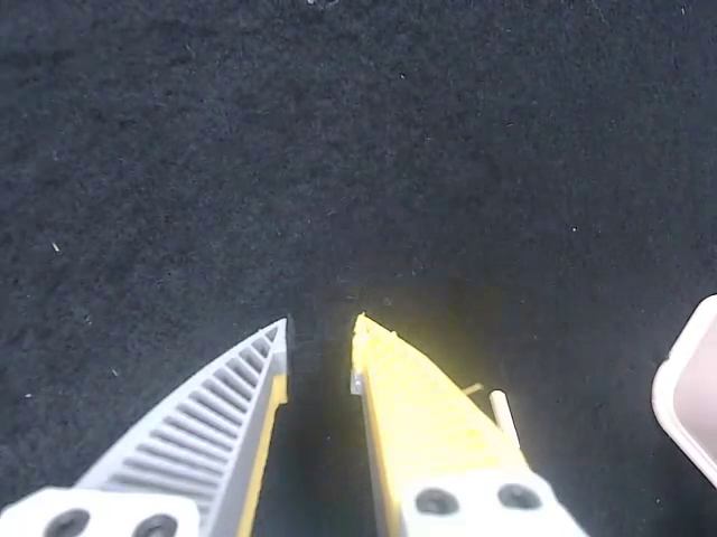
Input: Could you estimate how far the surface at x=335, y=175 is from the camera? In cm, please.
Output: 18.3
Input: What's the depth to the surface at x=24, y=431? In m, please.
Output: 0.143
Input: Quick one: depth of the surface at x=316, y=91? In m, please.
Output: 0.184
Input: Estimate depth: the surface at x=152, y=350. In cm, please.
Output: 15.6
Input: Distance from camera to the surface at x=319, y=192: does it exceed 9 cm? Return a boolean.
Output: True
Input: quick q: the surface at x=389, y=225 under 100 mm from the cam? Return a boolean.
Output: False
